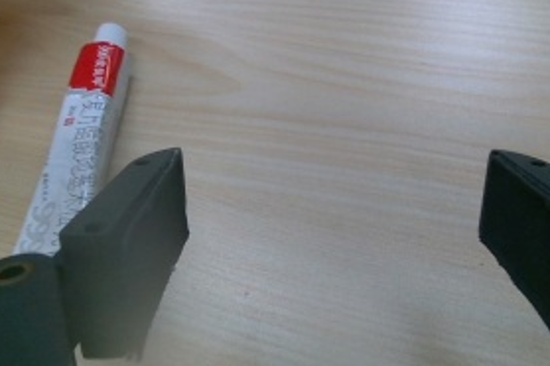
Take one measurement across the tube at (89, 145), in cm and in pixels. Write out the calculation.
Actual size ≈ 2.2 cm
Opposite edges: (53, 134), (111, 153)
Apparent size = √((111 − 53)² + (153 − 134)²) = 61 px
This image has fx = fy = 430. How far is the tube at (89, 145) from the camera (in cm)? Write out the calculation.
Depth = focal length × actual size ÷ apparent size = 430 × 2.2 ÷ 61 = 15.5 cm
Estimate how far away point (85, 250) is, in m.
0.064
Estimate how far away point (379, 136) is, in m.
0.174
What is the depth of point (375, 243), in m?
0.147
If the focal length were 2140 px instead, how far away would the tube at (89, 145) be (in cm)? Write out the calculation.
Depth = focal length × actual size ÷ apparent size = 2140 × 2.2 ÷ 61 = 77.2 cm
